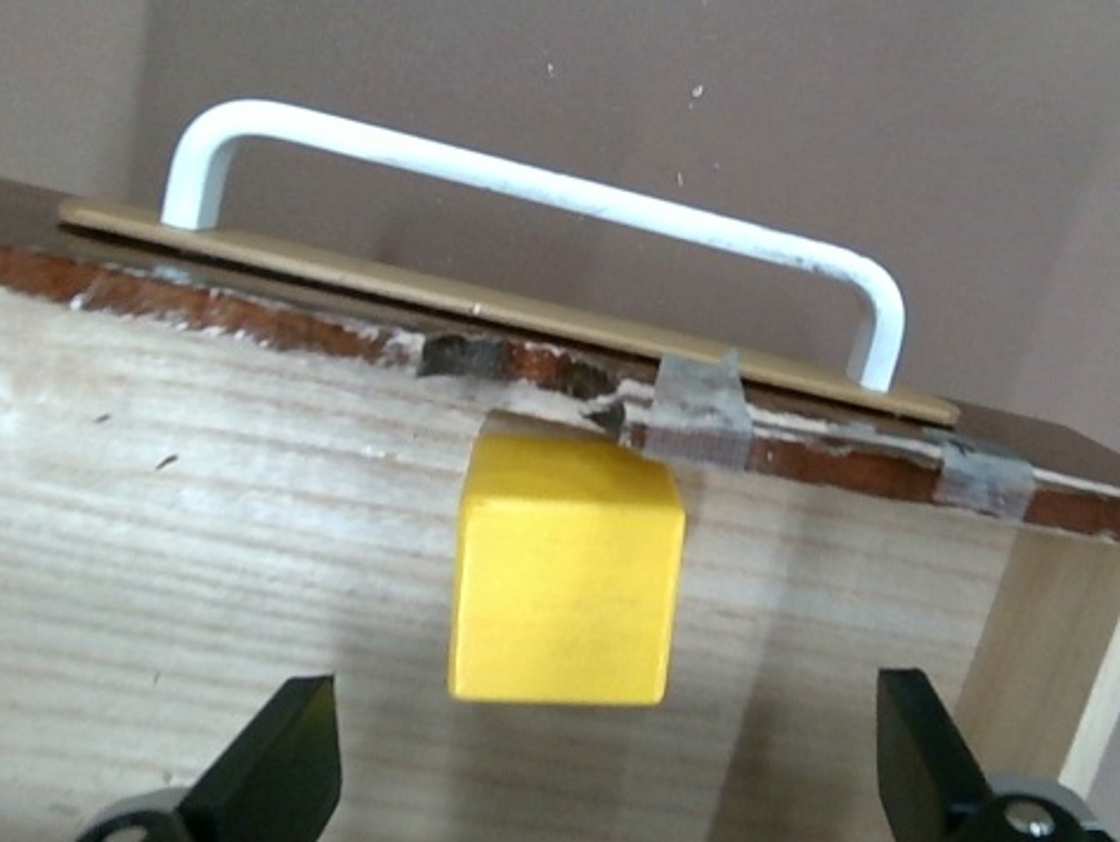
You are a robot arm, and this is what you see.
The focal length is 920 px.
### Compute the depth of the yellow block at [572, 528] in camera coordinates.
About 19.6 cm.

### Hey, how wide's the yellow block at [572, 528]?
About 4.8 cm.

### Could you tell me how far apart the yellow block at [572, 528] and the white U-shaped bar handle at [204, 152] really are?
About 11.0 cm.

